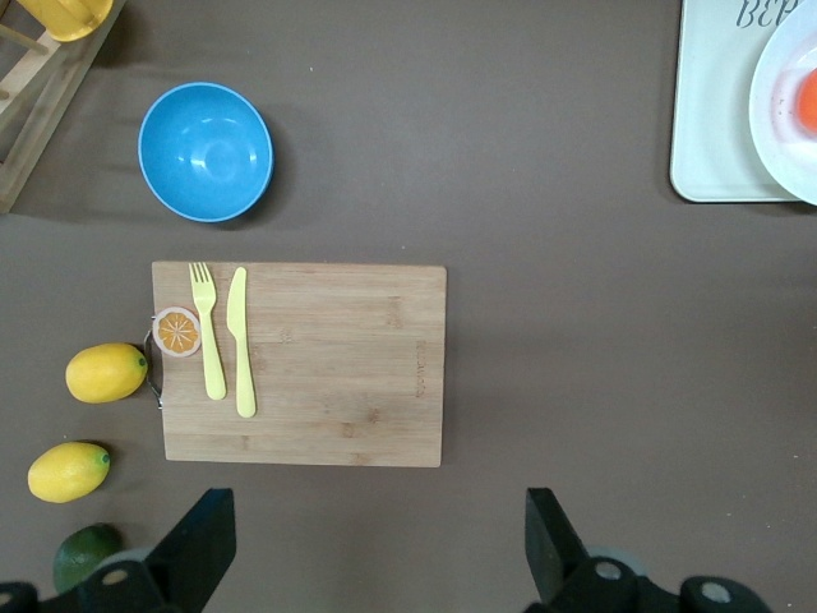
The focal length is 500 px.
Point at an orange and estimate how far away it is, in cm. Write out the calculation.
Position in the image: (176, 331)
Edges: (176, 307), (176, 355)
Size in the image = 355 - 307 = 48 px
Physical size ≈ 5.5 cm
Depth = focal length · physical size / size in the image = 500 · 5.5 / 48 = 57.3 cm
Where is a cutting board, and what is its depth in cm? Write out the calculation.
Position in the image: (347, 337)
Edges: (162, 359), (443, 367)
Size in the image = √((443 - 162)² + (367 - 359)²) = 281 px
Physical size ≈ 32.2 cm
Depth = focal length · physical size / size in the image = 500 · 32.2 / 281 = 57.3 cm
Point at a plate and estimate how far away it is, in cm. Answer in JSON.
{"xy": [784, 143], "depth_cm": 53.3}
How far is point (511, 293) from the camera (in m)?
0.563
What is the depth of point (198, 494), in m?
0.604
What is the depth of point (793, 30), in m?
0.515
